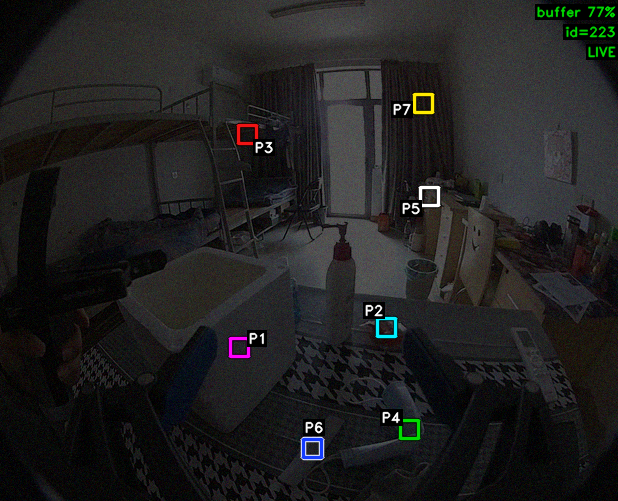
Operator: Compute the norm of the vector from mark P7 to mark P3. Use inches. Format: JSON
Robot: {"value_in": 104.5}
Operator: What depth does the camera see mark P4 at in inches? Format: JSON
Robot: {"value_in": 7.7}
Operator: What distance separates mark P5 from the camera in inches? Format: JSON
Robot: {"value_in": 91.3}
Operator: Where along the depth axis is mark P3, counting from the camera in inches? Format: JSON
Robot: {"value_in": 112.0}
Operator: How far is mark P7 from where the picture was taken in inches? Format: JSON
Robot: {"value_in": 105.3}
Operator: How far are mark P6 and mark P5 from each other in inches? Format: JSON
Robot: {"value_in": 104.9}
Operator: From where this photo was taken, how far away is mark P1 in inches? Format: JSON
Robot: {"value_in": 8.8}
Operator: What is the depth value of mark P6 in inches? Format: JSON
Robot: {"value_in": 8.1}
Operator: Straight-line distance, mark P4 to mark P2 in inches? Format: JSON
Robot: {"value_in": 7.8}
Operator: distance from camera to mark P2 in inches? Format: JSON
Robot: {"value_in": 14.9}
